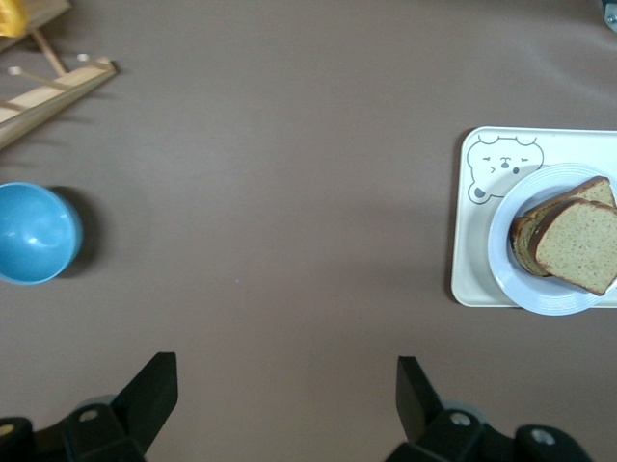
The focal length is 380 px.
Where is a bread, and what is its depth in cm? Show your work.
Position in the image: (573, 243)
Edges: (564, 279), (597, 202)
Apparent size = sqrt((597 - 564)^2 + (279 - 202)^2) = 84 px
Actual size: about 11.1 cm
Distance = focal length * actual size / apparent size = 380 * 11.1 / 84 = 50.2 cm
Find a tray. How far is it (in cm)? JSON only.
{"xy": [499, 156], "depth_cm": 54.4}
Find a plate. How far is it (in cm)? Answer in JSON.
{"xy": [543, 295], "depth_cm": 54.9}
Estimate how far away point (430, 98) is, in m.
0.532
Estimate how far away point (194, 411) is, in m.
0.579
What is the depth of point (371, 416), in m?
0.590
